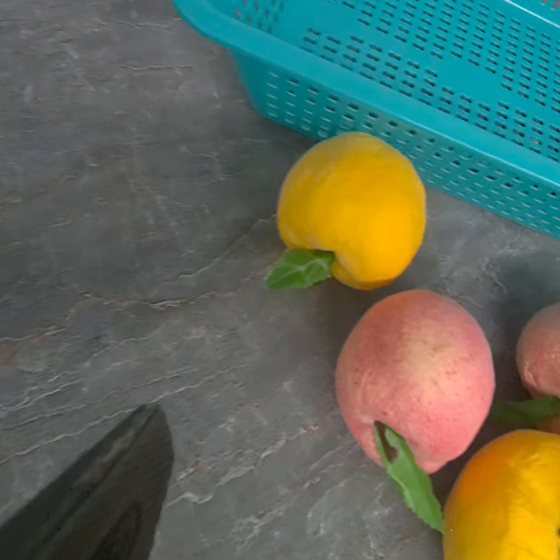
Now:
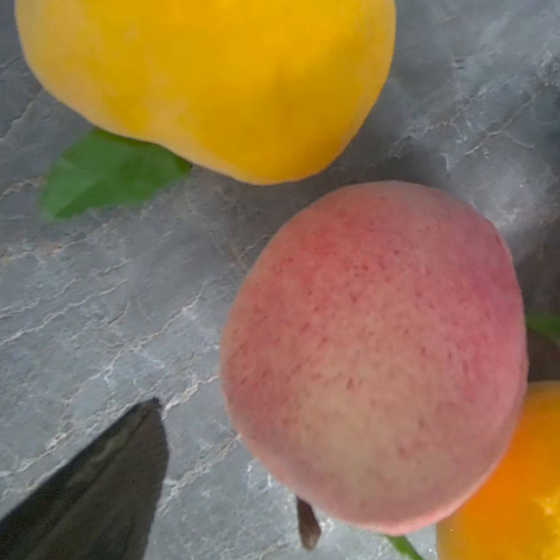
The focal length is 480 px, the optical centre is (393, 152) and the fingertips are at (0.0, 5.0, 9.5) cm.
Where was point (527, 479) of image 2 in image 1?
[500, 452]
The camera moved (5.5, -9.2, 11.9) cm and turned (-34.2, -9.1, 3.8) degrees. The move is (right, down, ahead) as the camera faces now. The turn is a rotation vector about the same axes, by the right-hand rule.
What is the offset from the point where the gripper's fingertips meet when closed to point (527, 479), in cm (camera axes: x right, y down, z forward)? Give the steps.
In image 1: (500, 452)
Lens distortion: small
With the camera's turn undone = (500, 452) rotated by (34.2, 9.1, -3.8) degrees = (571, 130)
Parallax in y = 130 - 479 = -349 px
Pixels from centre = 130 - 152 = -22 px
Depth = (focal length * move down - pixels from centre * move ahead) / parallax = (480 * (-9.2) - (-22) * 11.9) / (-349) = (-4416 - (-261.8)) / (-349) = -4154.2 / (-349) = 11.9 cm
Right of the camera: about 3.3 cm
Down from the camera: about 7.6 cm
Offset = (right, down, depth) - fingertips = (3.3, 7.6, 11.9) - (0.0, 5.0, 9.5) = (3.3, 2.6, 2.4) cm
Is that point where the fingertips would close? no
